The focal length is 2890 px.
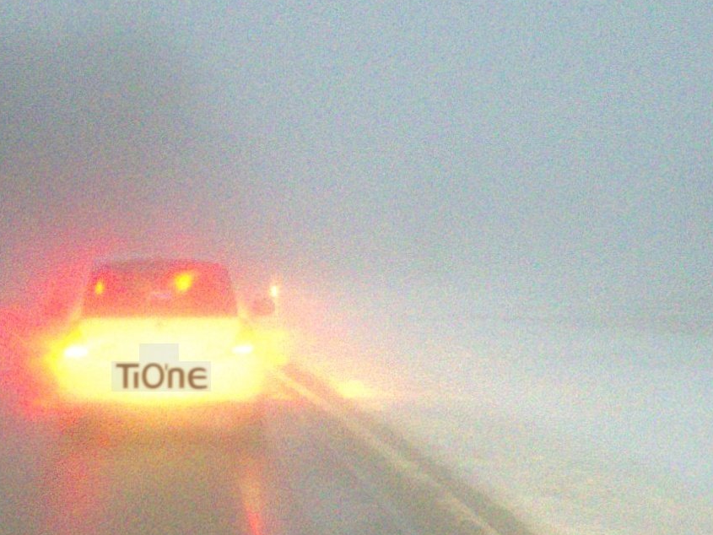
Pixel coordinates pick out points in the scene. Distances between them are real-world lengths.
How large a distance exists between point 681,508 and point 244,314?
4983mm

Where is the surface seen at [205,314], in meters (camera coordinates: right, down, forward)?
(-1.09, 0.34, 20.85)

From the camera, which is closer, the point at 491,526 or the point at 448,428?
the point at 491,526

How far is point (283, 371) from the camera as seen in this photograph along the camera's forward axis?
20.9 metres

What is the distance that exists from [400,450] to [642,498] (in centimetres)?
431

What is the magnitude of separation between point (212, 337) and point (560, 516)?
593 cm

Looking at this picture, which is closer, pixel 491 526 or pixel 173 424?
pixel 491 526

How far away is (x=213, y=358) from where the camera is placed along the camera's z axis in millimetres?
20876

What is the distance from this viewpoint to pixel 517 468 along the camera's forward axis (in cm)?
1905

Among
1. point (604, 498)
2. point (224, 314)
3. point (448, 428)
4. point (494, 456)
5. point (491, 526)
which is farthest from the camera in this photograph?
point (448, 428)

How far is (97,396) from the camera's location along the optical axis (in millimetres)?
20823

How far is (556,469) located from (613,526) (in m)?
4.08

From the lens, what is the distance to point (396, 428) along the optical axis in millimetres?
21914

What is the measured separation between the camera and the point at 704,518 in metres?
16.3

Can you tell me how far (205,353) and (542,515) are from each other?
5580mm

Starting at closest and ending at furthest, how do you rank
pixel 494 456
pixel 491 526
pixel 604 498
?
pixel 491 526 → pixel 604 498 → pixel 494 456

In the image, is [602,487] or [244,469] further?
[244,469]

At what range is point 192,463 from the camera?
20911 millimetres

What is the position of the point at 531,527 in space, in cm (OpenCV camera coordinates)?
(91, 135, 1513)

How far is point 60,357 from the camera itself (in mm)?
20966

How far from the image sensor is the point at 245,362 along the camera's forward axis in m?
20.9

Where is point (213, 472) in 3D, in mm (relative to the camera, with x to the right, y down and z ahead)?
(-1038, 1479, 20927)

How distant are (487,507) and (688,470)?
13.7 ft
